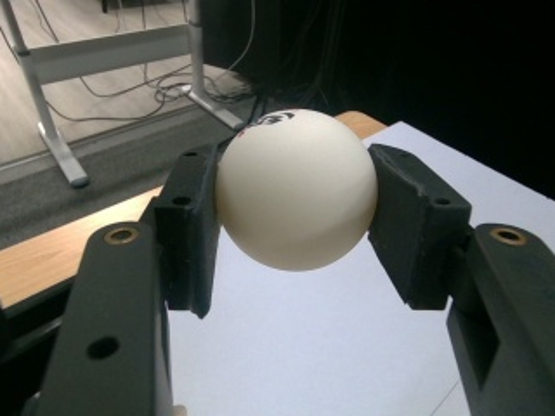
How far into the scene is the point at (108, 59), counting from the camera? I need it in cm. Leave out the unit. 165.6
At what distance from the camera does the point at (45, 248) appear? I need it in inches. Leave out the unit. 16.5
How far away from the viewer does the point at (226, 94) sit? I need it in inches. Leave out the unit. 87.6
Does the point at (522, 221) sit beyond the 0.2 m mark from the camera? yes
